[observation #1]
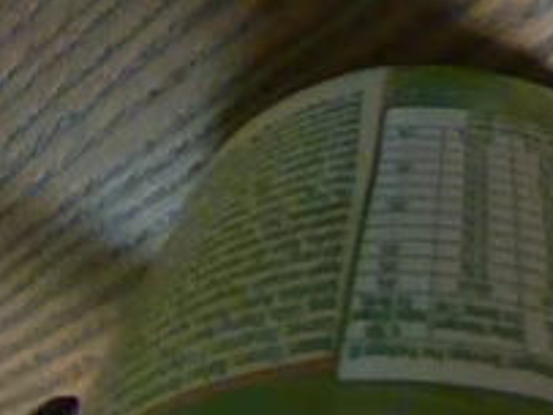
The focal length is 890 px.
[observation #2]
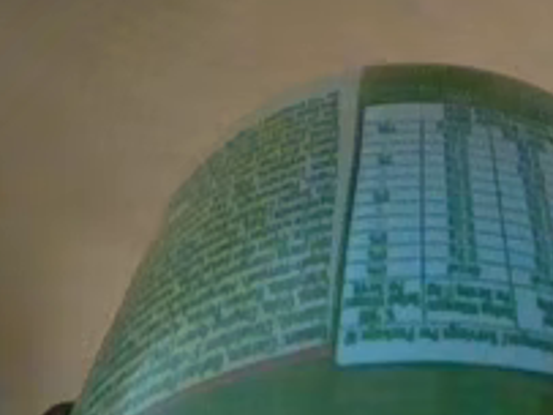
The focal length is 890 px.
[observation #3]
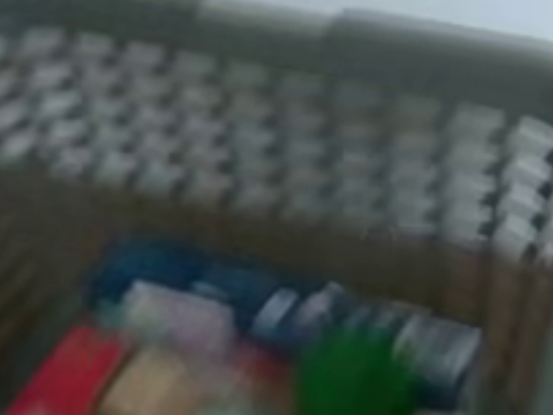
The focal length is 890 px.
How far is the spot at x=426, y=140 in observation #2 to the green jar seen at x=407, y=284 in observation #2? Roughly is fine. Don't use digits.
two centimetres

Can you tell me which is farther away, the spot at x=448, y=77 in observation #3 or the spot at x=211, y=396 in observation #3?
the spot at x=211, y=396 in observation #3

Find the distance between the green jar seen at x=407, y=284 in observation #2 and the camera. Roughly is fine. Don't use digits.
seven centimetres

